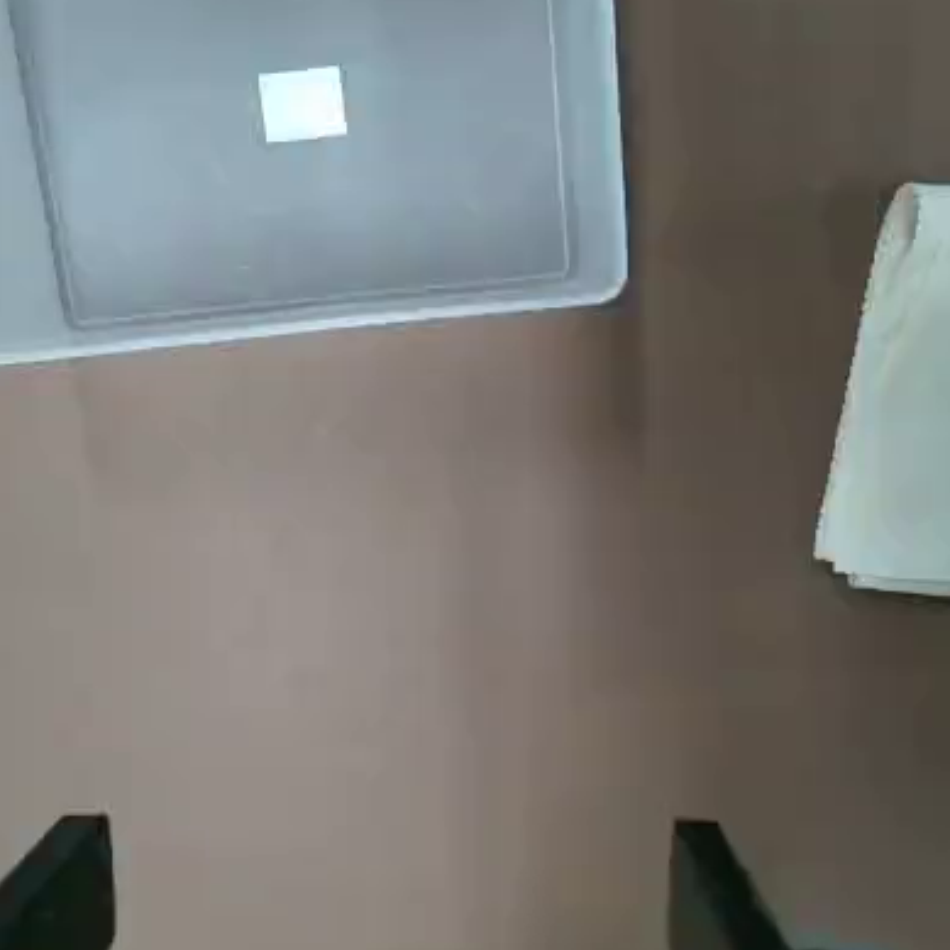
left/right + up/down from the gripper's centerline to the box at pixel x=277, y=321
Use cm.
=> left by 8.5, then up by 11.3
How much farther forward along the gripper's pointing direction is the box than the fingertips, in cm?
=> 34.3
